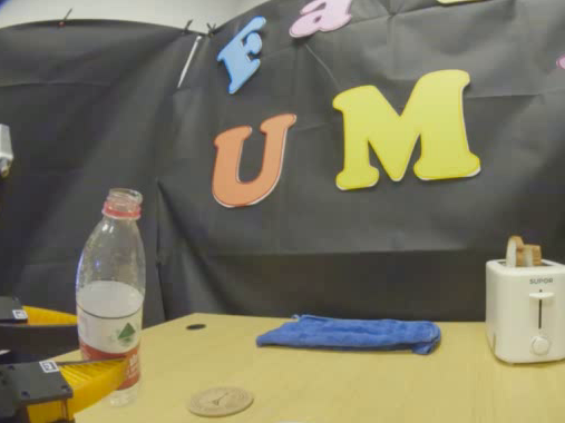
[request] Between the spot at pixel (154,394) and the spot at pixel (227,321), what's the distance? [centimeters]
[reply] 50.7 cm
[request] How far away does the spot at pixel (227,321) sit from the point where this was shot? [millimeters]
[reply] 964 mm
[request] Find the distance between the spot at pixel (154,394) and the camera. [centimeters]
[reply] 46.2 cm
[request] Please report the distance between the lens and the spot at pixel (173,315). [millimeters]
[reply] 1240 mm
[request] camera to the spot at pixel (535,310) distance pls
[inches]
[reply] 15.0 in
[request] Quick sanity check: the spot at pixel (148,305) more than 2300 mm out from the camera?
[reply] no
